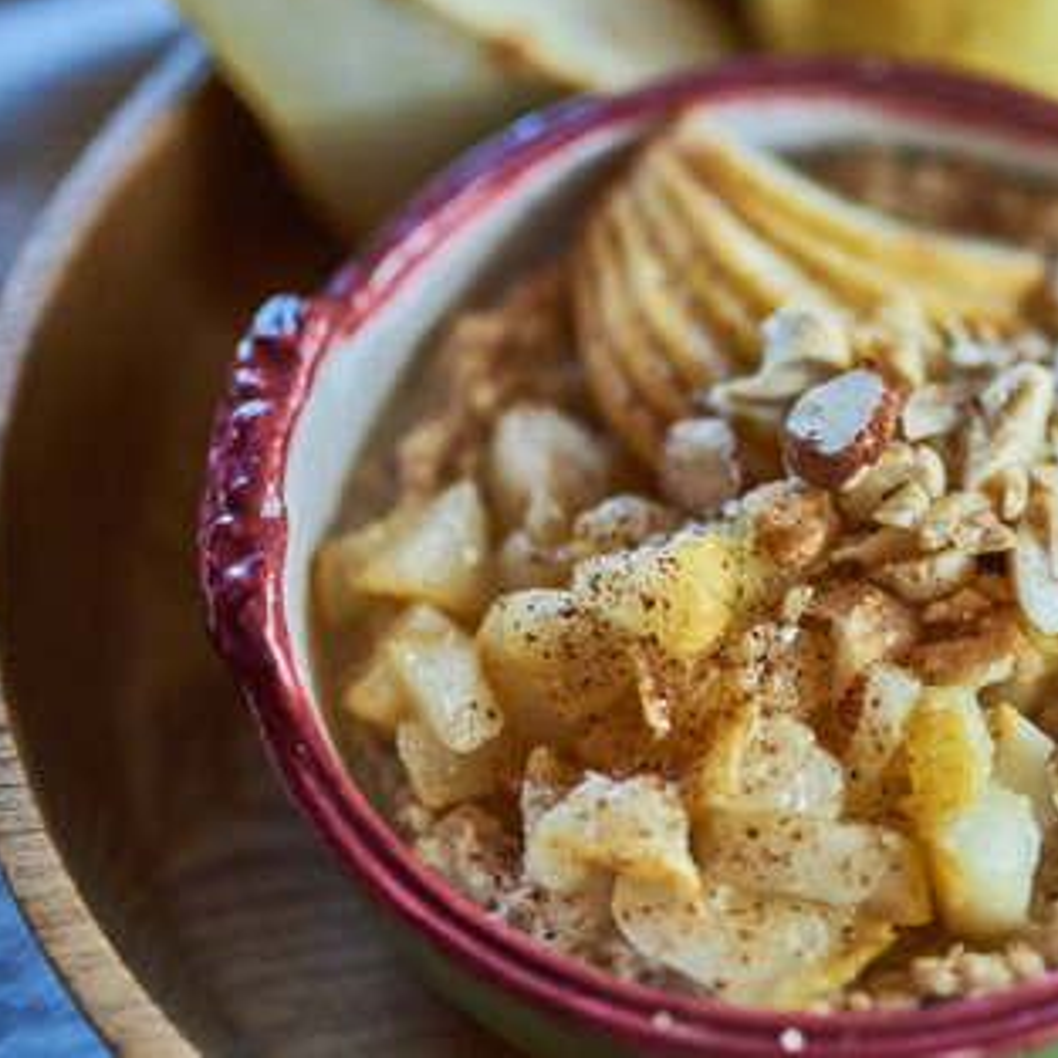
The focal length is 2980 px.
(1) How long is the chopped nut at (x=1008, y=434) in actual size? Roughly is fine.
Solution: 2 centimetres
(2) So how far away from us is the oat porridge at (x=833, y=589) in this picture? Roughly is fine.
Solution: 34 centimetres
(3) the chopped nut at (x=1008, y=434) broader than 2 centimetres
Answer yes or no.
Solution: no
